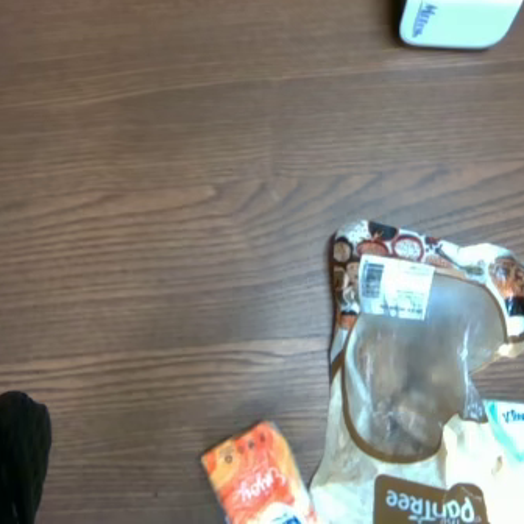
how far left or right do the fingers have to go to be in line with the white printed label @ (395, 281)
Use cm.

7.2 cm to the right.

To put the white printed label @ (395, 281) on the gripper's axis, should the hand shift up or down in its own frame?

Move down.

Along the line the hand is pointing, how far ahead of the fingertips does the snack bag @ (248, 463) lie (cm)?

15.8 cm more.

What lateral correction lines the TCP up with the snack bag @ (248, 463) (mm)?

Should be 22 mm to the left.

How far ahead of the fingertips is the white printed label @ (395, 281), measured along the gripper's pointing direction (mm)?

Approx. 212 mm.

